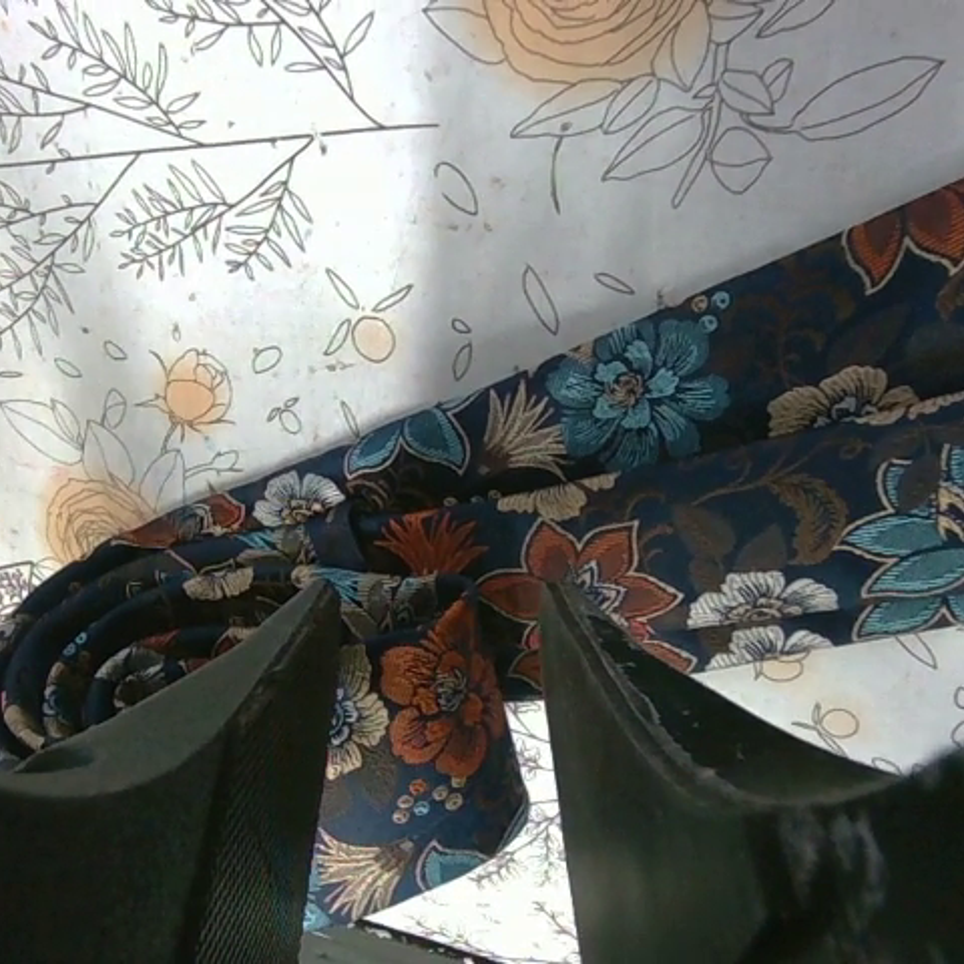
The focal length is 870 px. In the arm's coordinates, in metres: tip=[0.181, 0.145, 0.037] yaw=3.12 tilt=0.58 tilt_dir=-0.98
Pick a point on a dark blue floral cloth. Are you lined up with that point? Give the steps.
Dark blue floral cloth: pixel (942, 430)
Where the gripper would land: (478, 550)
Offset right in the picture ≈ 0.073 m
Offset up in the picture ≈ 0.032 m
Picture right, in the arm's axes = (cos(yaw), sin(yaw)) = (cos(3.12), sin(3.12)) = (-1.000, 0.022)
Picture up, in the arm's axes = (-sin(yaw), cos(yaw)) = (-0.022, -1.000)
Move = offset right × picture right + offset up × picture up = 0.073 × (-1.000, 0.022) + 0.032 × (-0.022, -1.000) = (-0.074, -0.030) m
New position = tip + move = (0.181, 0.145) + (-0.074, -0.030) = (0.107, 0.115) m
Length of the move = √((-0.074)² + (-0.030)²) = 0.080 m
Lined up (within 0.02 m)? 0.080 ≥ 0.02, so no
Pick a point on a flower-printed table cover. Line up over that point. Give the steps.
Flower-printed table cover: pixel (45, 256)
Where the gripper would land: (478, 550)
Offset right in the picture ≈ -0.106 m
Offset up in the picture ≈ 0.050 m
Picture right, in the arm's axes = (cos(yaw), sin(yaw)) = (cos(3.12), sin(3.12)) = (-1.000, 0.022)
Picture up, in the arm's axes = (-sin(yaw), cos(yaw)) = (-0.022, -1.000)
Move = offset right × picture right + offset up × picture up = -0.106 × (-1.000, 0.022) + 0.050 × (-0.022, -1.000) = (0.105, -0.052) m
New position = tip + move = (0.181, 0.145) + (0.105, -0.052) = (0.286, 0.093) m
Length of the move = √(0.105² + (-0.052)²) = 0.117 m
Lined up to begin with (within 0.02 m)? 0.117 ≥ 0.02, so no
